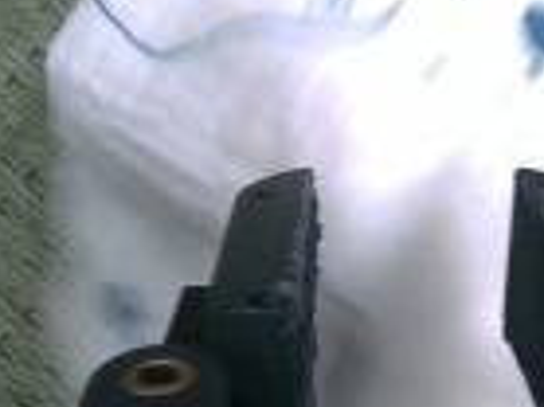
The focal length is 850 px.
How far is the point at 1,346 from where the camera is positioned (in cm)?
23.2

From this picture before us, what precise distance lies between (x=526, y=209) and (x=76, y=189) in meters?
0.157

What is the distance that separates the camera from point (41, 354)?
0.230m

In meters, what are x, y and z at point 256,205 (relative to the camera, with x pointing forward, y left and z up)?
(0.104, 0.002, 0.000)

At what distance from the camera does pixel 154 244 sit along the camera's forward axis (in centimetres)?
22.1

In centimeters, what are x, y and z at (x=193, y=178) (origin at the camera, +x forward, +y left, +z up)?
(21.2, 1.9, 0.6)

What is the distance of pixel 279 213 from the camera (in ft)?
0.322

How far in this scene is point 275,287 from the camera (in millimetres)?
81

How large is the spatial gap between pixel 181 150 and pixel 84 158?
33 millimetres

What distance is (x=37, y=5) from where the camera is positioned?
0.811 feet

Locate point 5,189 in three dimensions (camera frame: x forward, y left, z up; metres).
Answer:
(0.239, 0.072, 0.004)

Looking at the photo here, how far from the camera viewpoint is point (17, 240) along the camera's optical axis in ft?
0.775

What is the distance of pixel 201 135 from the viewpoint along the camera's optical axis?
0.691 feet

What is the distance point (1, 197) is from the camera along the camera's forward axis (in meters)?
0.239
